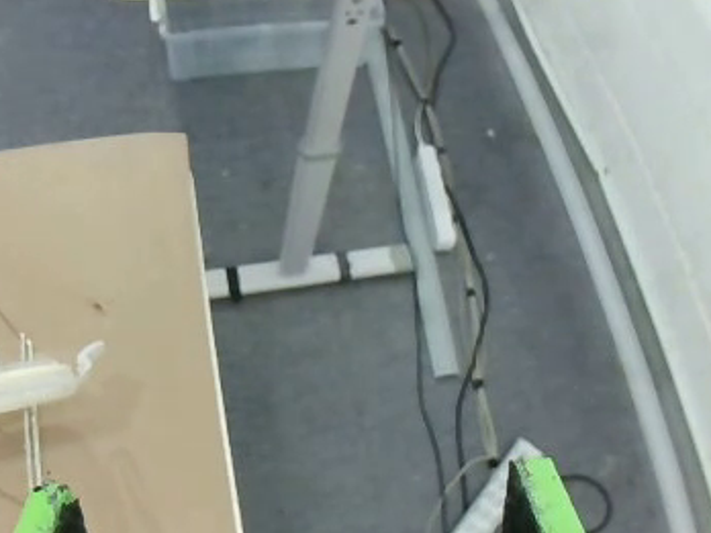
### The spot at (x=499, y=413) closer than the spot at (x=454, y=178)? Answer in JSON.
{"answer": true}

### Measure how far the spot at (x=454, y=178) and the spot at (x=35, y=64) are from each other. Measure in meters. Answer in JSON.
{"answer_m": 1.05}

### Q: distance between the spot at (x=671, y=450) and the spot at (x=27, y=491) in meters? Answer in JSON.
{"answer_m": 1.38}

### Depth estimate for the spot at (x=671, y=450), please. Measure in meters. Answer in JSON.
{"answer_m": 1.45}

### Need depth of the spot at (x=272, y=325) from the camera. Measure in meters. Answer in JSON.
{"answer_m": 1.46}

